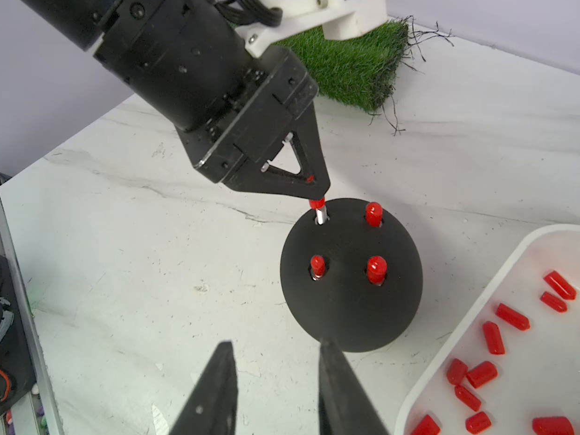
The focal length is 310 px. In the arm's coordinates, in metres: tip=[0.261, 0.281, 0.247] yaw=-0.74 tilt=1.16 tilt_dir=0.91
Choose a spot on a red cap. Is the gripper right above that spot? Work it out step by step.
Red cap: at (376, 264)
Spot straight below the gripper: (322, 422)
Offset right in the picture ~ 0.049 m
Offset up in the picture ~ 0.069 m
Picture right, in the arm's axes = (cos(yaw), sin(yaw)) = (cos(-0.74), sin(-0.74)) = (0.738, -0.674)
Picture up, in the arm's axes = (-sin(yaw), cos(yaw)) = (0.674, 0.738)
Move = offset right * picture right + offset up * picture up = 0.049 * (0.738, -0.674) + 0.069 * (0.674, 0.738) = (0.083, 0.018) m
New position = tip + move = (0.261, 0.281) + (0.083, 0.018) = (0.344, 0.299) m
Length of the move = sqrt(0.083**2 + 0.018**2) = 0.085 m
Lined up (within 0.02 m)? 0.085 >= 0.02, so no
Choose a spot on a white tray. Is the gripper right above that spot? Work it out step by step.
White tray: at (559, 367)
Spot straight below the gripper: (322, 422)
Offset right in the picture ~ 0.194 m
Offset up in the picture ~ 0.031 m
Picture right, in the arm's axes = (cos(yaw), sin(yaw)) = (cos(-0.74), sin(-0.74)) = (0.738, -0.674)
Picture up, in the arm's axes = (-sin(yaw), cos(yaw)) = (0.674, 0.738)
Move = offset right * picture right + offset up * picture up = 0.194 * (0.738, -0.674) + 0.031 * (0.674, 0.738) = (0.164, -0.108) m
New position = tip + move = (0.261, 0.281) + (0.164, -0.108) = (0.425, 0.173) m
Length of the move = sqrt(0.164**2 + (-0.108)**2) = 0.196 m
Lined up (within 0.02 m)? 0.196 >= 0.02, so no
